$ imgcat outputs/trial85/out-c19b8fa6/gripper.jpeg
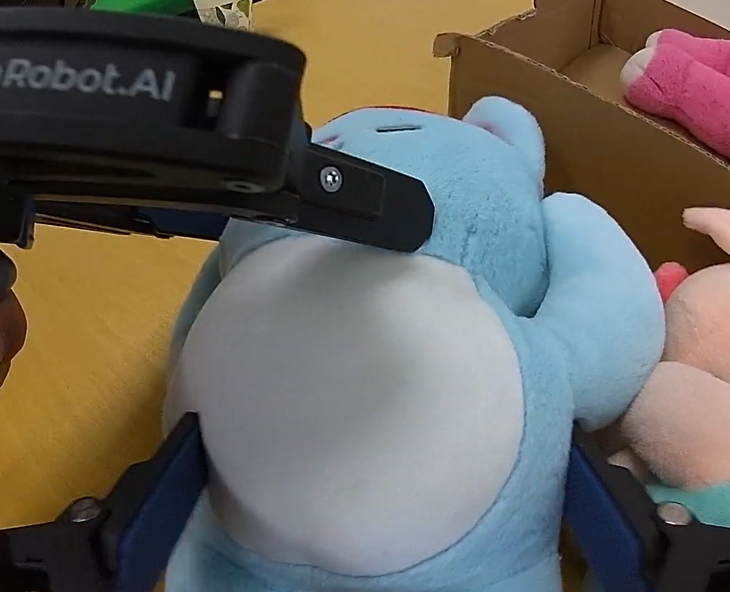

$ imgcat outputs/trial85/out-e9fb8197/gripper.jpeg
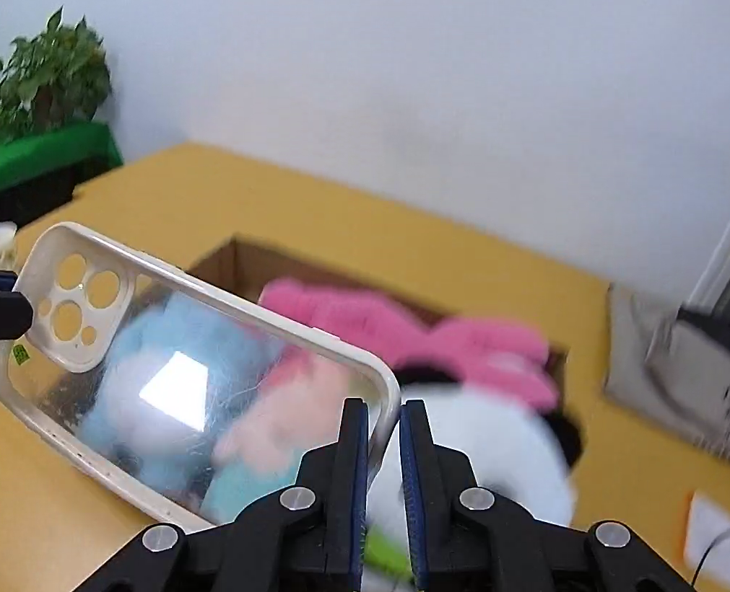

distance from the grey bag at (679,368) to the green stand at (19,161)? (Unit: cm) 146.6 centimetres
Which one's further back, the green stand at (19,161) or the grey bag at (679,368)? the green stand
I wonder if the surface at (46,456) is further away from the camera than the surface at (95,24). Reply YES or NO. NO
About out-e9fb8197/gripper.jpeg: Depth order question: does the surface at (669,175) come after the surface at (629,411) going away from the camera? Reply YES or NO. YES
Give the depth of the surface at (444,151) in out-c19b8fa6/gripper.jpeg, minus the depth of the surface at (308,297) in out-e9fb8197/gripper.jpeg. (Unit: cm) -37.7 centimetres
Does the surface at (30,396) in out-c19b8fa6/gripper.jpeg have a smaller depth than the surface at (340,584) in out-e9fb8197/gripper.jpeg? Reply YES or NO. NO
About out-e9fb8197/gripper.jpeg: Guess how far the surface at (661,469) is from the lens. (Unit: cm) 45.1 centimetres
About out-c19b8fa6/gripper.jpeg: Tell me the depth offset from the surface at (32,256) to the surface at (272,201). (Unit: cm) -17.7 centimetres
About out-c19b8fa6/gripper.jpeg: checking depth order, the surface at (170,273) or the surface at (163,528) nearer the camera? the surface at (163,528)
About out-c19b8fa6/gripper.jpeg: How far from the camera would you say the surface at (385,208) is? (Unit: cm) 9.5 centimetres
